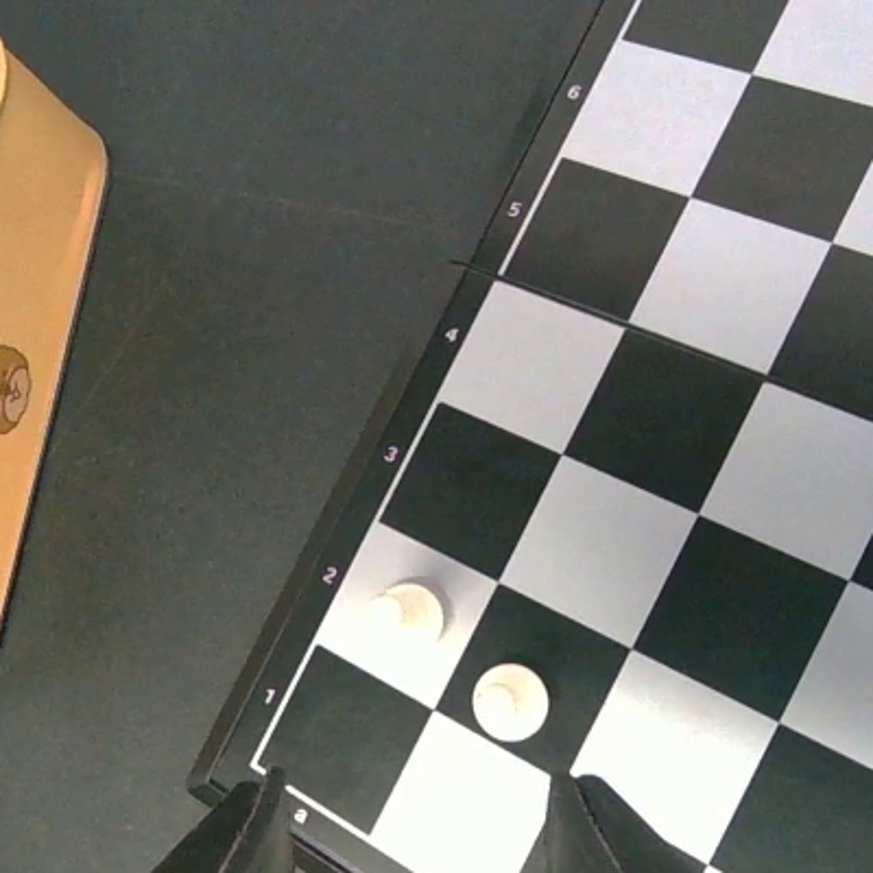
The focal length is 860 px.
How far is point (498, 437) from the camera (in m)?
0.193
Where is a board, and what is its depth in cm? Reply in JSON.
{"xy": [734, 457], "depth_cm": 17.8}
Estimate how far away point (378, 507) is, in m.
0.199
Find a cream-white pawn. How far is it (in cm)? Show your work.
Position in the image: (511, 692)
Edges: (472, 702), (548, 702)
Apparent span = 548 - 472 = 76 px
Real span: about 1.6 cm
Depth = focal length * real span / apparent span = 860 * 1.6 / 76 = 18.1 cm
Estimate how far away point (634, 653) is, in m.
0.178
